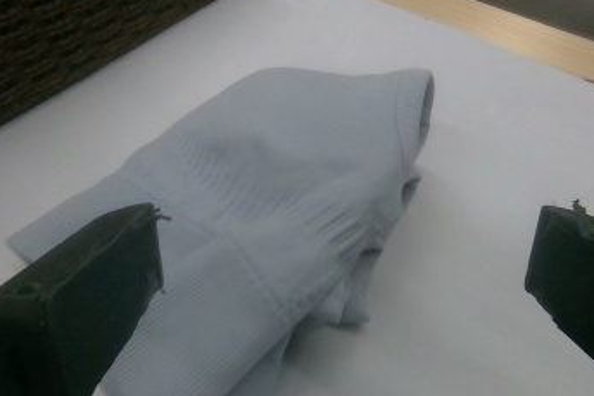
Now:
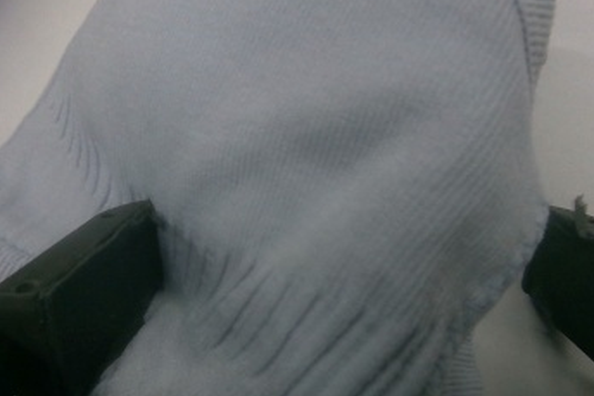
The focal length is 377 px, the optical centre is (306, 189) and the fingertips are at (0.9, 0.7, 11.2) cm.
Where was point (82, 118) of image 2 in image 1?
[192, 144]
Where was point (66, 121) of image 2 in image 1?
[183, 143]
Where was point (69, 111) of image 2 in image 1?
[185, 140]
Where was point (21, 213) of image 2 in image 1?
[154, 181]
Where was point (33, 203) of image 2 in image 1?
[161, 177]
